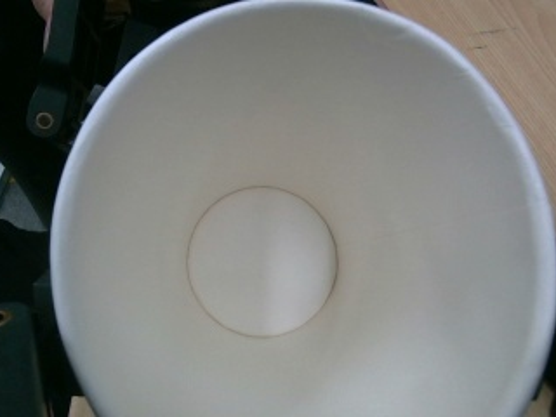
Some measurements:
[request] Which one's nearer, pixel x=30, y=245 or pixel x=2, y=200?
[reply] pixel x=30, y=245
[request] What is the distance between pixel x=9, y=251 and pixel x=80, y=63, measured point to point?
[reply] 23 cm
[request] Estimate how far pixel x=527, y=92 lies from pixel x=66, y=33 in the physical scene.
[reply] 30 cm
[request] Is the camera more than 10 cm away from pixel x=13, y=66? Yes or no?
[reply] yes
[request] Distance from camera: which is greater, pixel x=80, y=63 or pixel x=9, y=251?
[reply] pixel x=9, y=251
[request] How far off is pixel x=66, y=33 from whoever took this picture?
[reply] 10 cm
